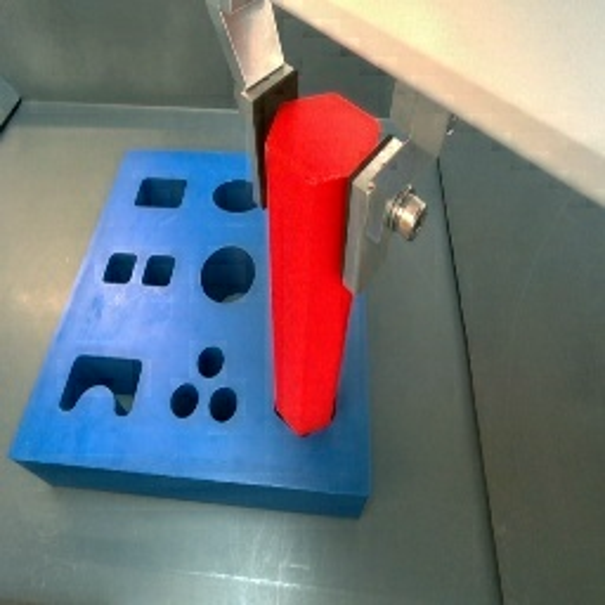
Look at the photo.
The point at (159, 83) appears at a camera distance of 46cm.
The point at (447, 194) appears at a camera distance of 38cm.
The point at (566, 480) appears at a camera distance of 23cm.
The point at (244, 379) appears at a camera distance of 25cm.
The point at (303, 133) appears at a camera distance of 12cm.
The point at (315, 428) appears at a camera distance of 23cm.
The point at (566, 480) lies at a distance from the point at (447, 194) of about 23cm.
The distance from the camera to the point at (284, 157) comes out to 11cm.
